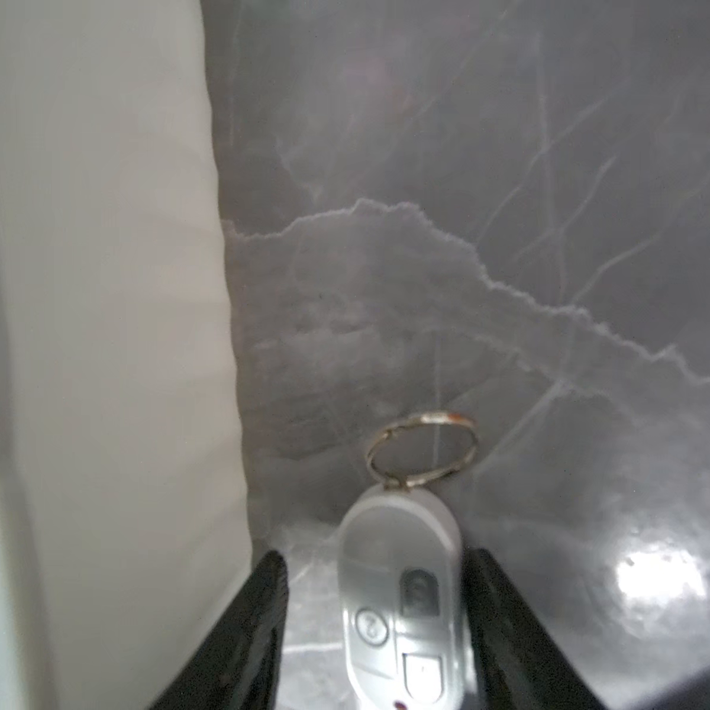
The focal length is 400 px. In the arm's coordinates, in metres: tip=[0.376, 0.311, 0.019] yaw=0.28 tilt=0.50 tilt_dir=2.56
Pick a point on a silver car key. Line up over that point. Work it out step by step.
Silver car key: at (399, 614)
Spot straight below the gripper: (363, 573)
Offset right in the image ≈ 0.009 m
Offset up in the image ≈ -0.004 m
Image right, in the arm's axes = (cos(yaw), sin(yaw)) = (cos(0.28), sin(0.28)) = (0.961, 0.276)
Image up, in the arm's axes = (-sin(yaw), cos(yaw)) = (-0.276, 0.961)
Move = offset right · image right + offset up · image up = 0.009 · (0.961, 0.276) + (-0.004) · (-0.276, 0.961) = (0.010, -0.001) m
Goal = tip + move = (0.376, 0.311) + (0.010, -0.001) = (0.386, 0.310) m
Distance to move = √(0.010² + (-0.001)²) = 0.010 m
Lined up before moving (within 0.02 m)? 0.010 < 0.02, so yes
